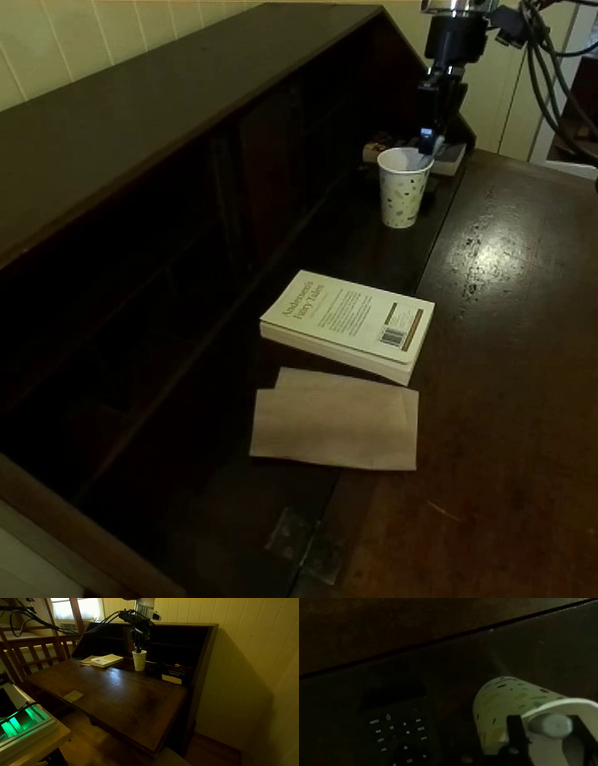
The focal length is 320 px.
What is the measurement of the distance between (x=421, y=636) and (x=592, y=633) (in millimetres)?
156

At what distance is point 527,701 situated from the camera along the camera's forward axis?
194 millimetres

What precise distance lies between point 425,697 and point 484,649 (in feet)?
0.223

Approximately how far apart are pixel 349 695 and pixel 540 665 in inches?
6.54

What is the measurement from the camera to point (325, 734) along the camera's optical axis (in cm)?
27.8

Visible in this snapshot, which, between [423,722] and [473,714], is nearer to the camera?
[423,722]

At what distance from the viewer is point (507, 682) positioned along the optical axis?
0.256 meters

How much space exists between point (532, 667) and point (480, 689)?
5.3cm

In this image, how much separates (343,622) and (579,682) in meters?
0.213

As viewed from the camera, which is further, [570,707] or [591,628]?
[591,628]

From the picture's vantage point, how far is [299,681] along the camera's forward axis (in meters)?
0.263

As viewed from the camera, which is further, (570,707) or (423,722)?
(423,722)

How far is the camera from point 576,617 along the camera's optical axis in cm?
28.0

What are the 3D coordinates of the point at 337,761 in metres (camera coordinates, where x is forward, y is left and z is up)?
(0.285, 0.094, -0.068)

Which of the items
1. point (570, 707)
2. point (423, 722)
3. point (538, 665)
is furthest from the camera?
point (538, 665)

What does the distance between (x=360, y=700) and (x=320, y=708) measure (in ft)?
0.102

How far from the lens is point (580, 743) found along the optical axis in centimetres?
13.2

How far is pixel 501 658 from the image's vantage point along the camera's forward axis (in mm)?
281

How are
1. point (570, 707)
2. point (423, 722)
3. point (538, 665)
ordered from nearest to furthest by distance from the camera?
point (570, 707) → point (423, 722) → point (538, 665)

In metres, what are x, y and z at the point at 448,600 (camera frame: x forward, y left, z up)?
(0.262, 0.000, 0.065)

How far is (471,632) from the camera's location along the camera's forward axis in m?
0.273

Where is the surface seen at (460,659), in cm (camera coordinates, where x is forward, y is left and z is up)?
(27.6, -1.1, 1.9)

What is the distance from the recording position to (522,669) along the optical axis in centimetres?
28.7
